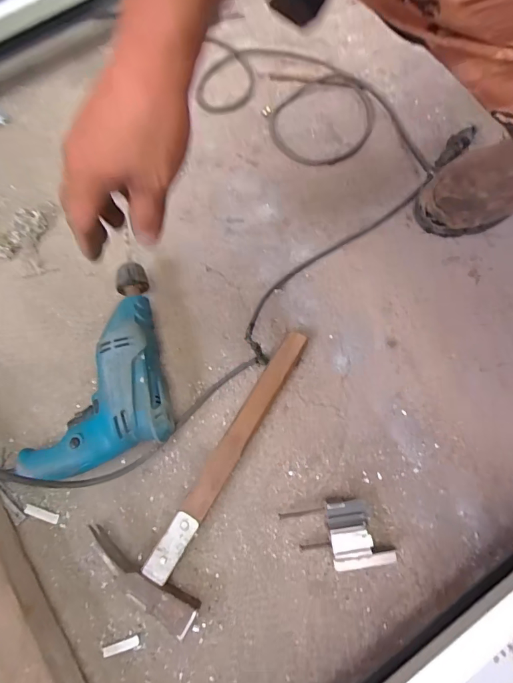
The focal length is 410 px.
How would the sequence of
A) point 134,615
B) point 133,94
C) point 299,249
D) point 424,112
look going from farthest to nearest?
point 424,112, point 299,249, point 134,615, point 133,94

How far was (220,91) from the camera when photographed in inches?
24.34

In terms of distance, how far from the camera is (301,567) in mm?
418

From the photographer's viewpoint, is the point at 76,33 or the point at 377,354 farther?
the point at 76,33

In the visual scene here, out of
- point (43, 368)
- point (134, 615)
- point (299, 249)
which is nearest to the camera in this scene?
point (134, 615)

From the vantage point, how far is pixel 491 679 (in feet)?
1.003

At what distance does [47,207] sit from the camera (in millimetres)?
558

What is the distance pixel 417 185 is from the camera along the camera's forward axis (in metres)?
0.564

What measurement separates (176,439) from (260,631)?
8.06 inches

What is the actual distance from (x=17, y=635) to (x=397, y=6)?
25.59 inches

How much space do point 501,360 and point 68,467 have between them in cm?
49.5

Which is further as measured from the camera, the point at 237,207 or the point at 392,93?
the point at 392,93

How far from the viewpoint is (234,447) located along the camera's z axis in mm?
436

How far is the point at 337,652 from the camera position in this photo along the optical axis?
397 millimetres

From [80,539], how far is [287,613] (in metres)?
0.223

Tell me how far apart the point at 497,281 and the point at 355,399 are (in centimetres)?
23.7

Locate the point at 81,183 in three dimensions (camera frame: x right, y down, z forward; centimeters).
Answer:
(-11.1, -10.0, 26.1)

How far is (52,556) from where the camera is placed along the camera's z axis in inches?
16.51

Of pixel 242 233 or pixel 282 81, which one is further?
pixel 282 81

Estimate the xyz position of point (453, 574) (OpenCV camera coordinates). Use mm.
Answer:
(197, 234, 413)

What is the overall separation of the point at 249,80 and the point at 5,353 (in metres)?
0.524

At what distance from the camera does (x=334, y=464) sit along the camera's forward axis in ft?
1.480

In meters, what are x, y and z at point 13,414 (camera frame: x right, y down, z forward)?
(-0.280, 0.084, 0.476)
